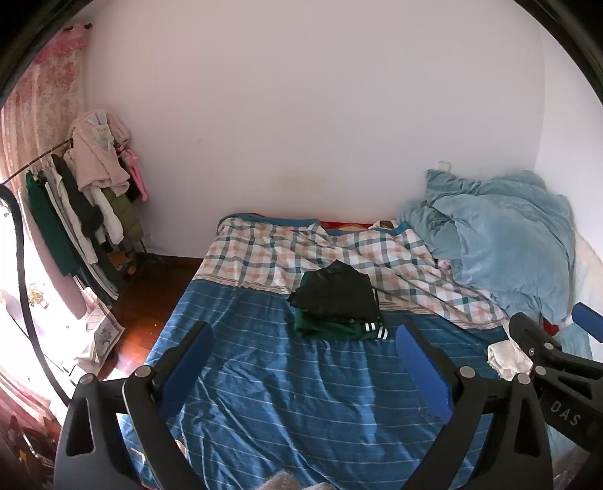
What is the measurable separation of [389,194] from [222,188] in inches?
40.42

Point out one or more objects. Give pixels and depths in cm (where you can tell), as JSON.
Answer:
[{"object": "black garment", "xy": [339, 290], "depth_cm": 88.2}, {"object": "wooden floor", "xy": [143, 302], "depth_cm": 148.5}, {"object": "blue striped sheet", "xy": [283, 396], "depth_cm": 63.9}, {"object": "clothes rack", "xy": [87, 211]}, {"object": "plaid quilt", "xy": [264, 253], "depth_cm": 118.9}, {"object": "green garment", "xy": [332, 329], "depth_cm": 78.8}]

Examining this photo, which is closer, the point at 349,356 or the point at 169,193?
the point at 349,356

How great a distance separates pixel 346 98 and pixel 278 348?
117.3 cm

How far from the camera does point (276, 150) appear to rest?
3.902ft

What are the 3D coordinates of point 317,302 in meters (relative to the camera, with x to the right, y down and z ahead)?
(0.054, 0.176, 0.841)

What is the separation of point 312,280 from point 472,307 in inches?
28.96

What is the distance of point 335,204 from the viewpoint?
136.3 centimetres

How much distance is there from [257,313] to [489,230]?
104.6 centimetres

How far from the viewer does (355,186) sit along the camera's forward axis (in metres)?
1.273

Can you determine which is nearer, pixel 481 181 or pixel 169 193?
pixel 481 181

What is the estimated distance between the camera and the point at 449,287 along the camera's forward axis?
90.3 cm

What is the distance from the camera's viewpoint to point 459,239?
3.005ft

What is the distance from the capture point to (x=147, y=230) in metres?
1.666

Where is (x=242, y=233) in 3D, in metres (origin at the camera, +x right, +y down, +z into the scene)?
(-0.350, -0.116, 1.293)

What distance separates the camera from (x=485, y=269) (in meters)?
0.760

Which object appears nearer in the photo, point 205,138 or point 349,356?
point 349,356

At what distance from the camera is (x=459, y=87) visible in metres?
0.774
